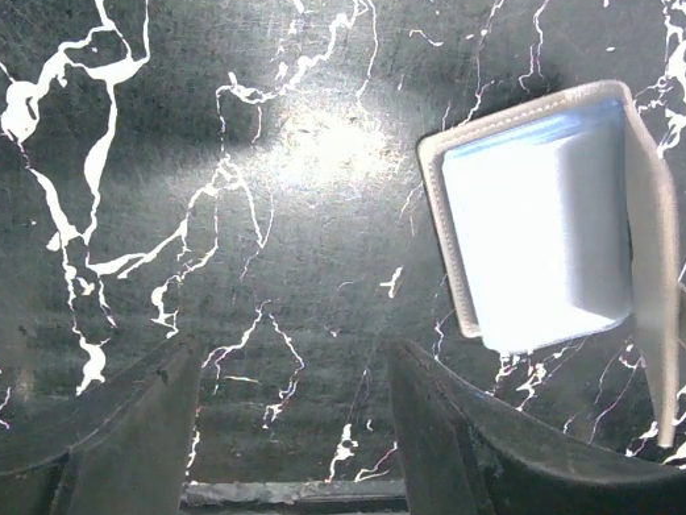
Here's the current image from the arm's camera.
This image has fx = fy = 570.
Prompt: Has the surface at (x=263, y=275) got more than 12 cm of space between it and the camera?
Response: yes

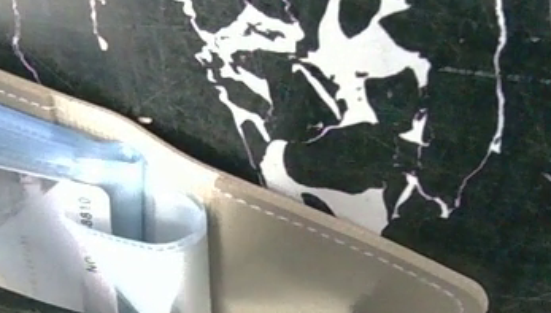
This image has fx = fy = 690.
Prompt: Has the surface at (x=432, y=102) got more than 20 cm of space between it and the camera?
Response: no

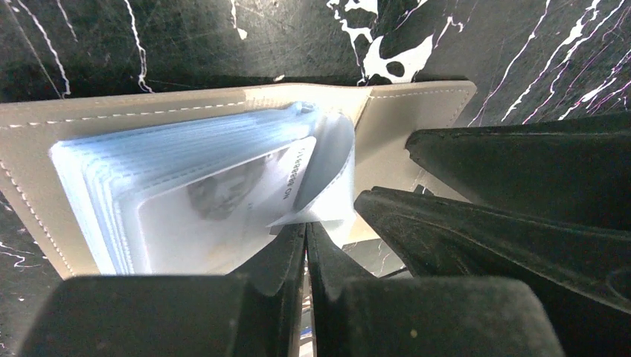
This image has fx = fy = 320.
Prompt: Has the surface at (x=210, y=23) got more than 4.2 cm of space between it and the camera?
Response: yes

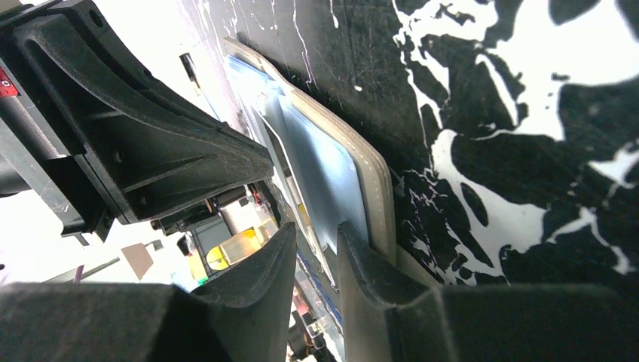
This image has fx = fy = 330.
Prompt: Has the surface at (x=331, y=80) got more than 5.1 cm of space between it and the camera?
Response: yes

